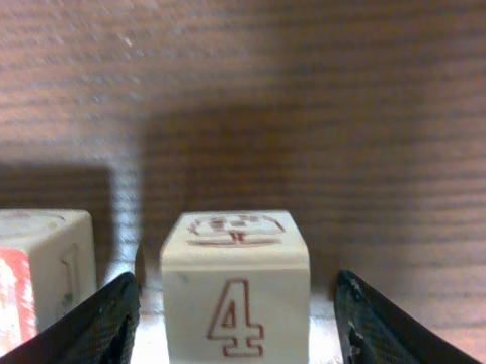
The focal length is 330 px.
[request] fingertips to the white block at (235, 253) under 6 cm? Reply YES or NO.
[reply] YES
